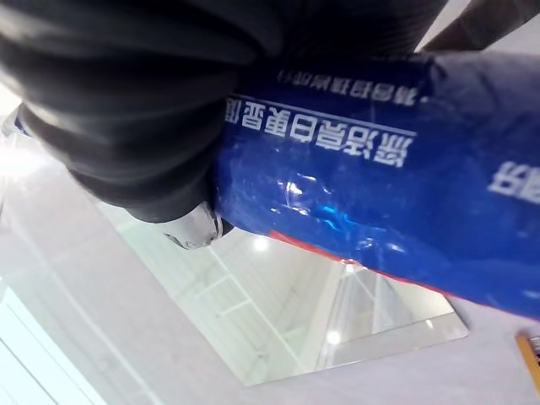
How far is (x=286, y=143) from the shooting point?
0.06 metres

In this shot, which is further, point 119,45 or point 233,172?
point 233,172

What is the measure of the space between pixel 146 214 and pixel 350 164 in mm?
57

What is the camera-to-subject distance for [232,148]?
0.227 ft

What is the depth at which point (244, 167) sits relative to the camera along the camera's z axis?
69 mm

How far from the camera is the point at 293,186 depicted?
0.202ft

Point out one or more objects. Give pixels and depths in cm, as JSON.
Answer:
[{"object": "tube", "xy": [362, 195], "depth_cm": 5.2}]

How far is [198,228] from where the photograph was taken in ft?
0.29

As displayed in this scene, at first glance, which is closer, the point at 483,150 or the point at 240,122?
the point at 483,150

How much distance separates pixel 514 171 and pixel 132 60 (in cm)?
6.4

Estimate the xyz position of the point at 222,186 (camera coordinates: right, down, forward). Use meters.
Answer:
(-0.012, -0.008, 0.077)

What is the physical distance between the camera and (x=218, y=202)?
0.270 ft

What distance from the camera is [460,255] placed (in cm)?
4.5

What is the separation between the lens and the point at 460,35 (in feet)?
0.42

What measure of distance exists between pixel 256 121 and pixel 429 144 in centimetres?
3.8

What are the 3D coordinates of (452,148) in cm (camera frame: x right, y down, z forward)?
(3.3, -1.1, 4.5)

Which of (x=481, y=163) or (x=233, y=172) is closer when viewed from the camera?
(x=481, y=163)

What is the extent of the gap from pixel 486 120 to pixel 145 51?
58 mm
